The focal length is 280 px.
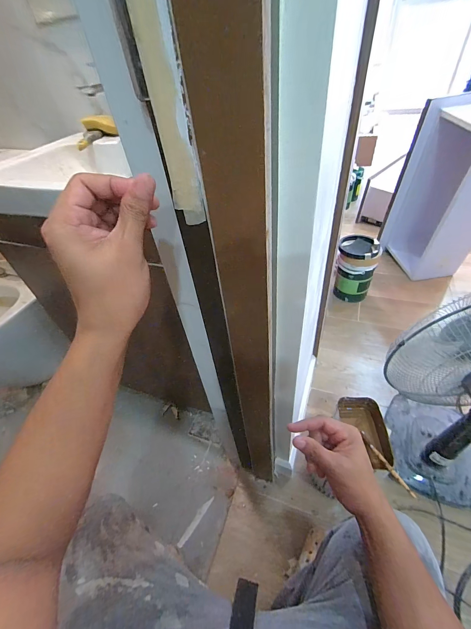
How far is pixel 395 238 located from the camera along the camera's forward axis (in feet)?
5.051

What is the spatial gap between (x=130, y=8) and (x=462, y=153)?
1.398m

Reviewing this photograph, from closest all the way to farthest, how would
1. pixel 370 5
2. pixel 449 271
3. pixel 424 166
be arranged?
pixel 370 5
pixel 424 166
pixel 449 271

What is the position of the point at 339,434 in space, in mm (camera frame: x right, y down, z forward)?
(142, 164, 378)

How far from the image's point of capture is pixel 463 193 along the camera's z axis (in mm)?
1123

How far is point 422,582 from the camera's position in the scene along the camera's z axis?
1.041 feet

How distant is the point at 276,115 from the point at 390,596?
525 millimetres

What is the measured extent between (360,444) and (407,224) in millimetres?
1443

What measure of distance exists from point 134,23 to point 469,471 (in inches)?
45.72

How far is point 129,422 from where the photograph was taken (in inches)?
42.20

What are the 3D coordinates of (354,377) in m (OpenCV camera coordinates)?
(0.477, 0.251, 1.106)

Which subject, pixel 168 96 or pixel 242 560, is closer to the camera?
pixel 168 96

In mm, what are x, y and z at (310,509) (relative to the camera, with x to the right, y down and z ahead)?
(217, 561, 799)

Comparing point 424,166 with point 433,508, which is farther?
point 424,166

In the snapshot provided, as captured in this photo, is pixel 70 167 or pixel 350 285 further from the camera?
pixel 350 285

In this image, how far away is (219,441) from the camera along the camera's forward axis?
39.80 inches

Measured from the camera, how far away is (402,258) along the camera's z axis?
153.6 cm

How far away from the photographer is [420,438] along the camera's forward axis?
86.7 centimetres

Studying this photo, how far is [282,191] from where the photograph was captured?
27.3 cm

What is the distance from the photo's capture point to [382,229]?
160.8 centimetres

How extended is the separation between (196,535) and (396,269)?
1463 mm

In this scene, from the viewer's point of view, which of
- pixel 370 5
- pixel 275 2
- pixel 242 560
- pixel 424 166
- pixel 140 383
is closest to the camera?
pixel 275 2

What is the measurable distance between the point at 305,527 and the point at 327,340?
2.249 ft
